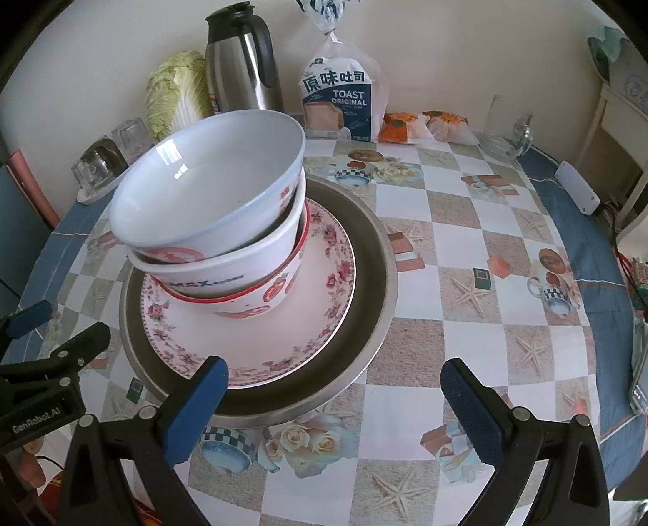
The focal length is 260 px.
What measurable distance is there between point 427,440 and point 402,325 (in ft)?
0.336

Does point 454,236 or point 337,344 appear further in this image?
point 454,236

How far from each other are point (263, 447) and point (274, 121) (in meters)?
0.229

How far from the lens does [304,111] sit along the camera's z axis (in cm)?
37.1

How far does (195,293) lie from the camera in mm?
126

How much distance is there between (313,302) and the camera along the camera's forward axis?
196mm

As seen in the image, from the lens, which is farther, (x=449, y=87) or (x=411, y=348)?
(x=449, y=87)

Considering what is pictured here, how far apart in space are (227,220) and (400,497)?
0.702 ft

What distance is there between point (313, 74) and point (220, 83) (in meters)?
0.155

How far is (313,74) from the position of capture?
12.22 inches

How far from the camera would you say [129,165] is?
0.440m

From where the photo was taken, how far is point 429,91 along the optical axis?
41.0cm

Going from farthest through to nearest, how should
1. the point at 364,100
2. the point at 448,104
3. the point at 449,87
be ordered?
the point at 448,104 → the point at 449,87 → the point at 364,100

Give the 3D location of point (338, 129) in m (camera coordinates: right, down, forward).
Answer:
(0.023, -0.224, 0.386)

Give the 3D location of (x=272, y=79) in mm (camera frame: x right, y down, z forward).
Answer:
(-77, -272, 301)

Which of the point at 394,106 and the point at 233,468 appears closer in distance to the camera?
the point at 233,468

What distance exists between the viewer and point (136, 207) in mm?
119

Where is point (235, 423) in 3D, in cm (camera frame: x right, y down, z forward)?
(-5.4, 9.5, 12.5)

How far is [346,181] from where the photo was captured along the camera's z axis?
1.085 feet

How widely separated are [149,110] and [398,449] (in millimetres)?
611

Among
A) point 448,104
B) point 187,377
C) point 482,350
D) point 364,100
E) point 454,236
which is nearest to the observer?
point 187,377

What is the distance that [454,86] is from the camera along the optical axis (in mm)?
383

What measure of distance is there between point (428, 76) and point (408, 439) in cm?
58.2
